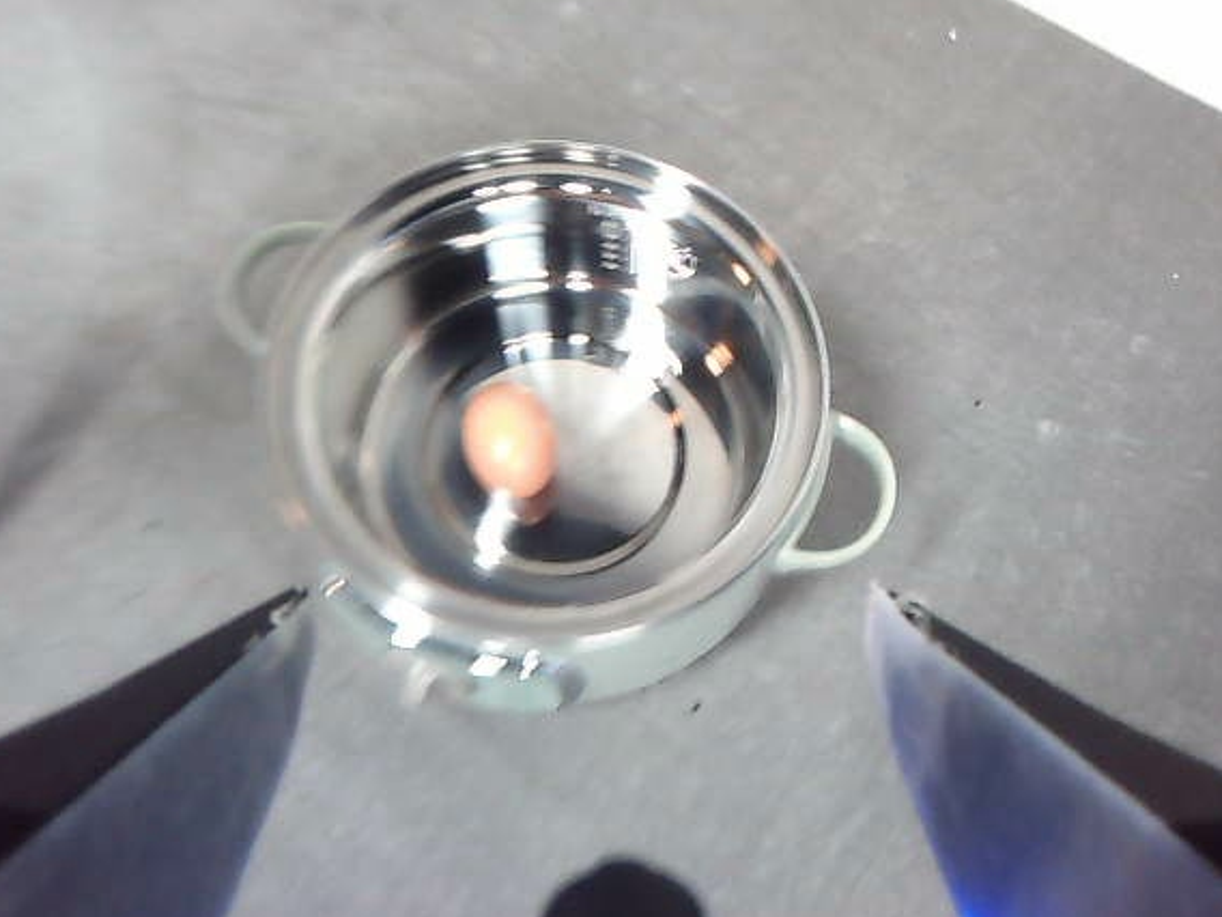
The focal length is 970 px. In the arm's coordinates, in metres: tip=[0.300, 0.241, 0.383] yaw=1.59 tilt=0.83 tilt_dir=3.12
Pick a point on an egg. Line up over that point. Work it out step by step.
Egg: at (510, 440)
Spot straight below the gripper: (572, 818)
Gap right in the picture ≈ -0.033 m
Gap up in the picture ≈ 0.153 m
Picture right, in the arm's axes = (cos(yaw), sin(yaw)) = (cos(1.59), sin(1.59)) = (-0.019, 1.000)
Picture up, in the arm's axes = (-sin(yaw), cos(yaw)) = (-1.000, -0.019)
Move = gap right · picture right + gap up · picture up = -0.033 · (-0.019, 1.000) + 0.153 · (-1.000, -0.019) = (-0.152, -0.036) m
New position = tip + move = (0.300, 0.241) + (-0.152, -0.036) = (0.148, 0.205) m
Length of the move = √((-0.152)² + (-0.036)²) = 0.156 m
Already lined up (within 0.02 m)? 0.156 ≥ 0.02, so no
